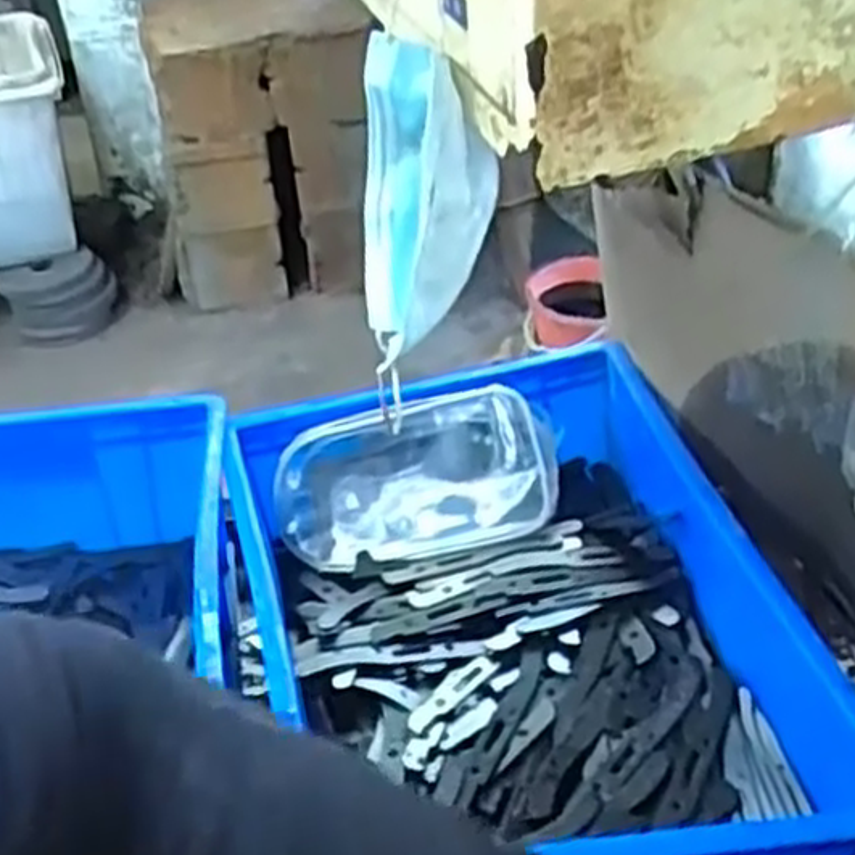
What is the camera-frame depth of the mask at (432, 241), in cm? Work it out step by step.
Edges: (385, 34), (385, 406)
True size parallel to the image plane: about 19.3 cm
Size in pixels = 406 - 34 = 372 px
Focal length: about 1150 px
Distance from the camera = focal length * true size / size in pixels = 1150 * 19.3 / 372 = 59.7 cm
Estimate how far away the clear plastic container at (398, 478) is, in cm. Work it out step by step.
Edges: (275, 509), (555, 451)
True size parallel to the image plane: about 20.4 cm
Size in pixels = sqrt((555 - 275)^2 + (509 - 451)^2) = 286 px
Distance from the camera = focal length * true size / size in pixels = 1150 * 20.4 / 286 = 82.0 cm
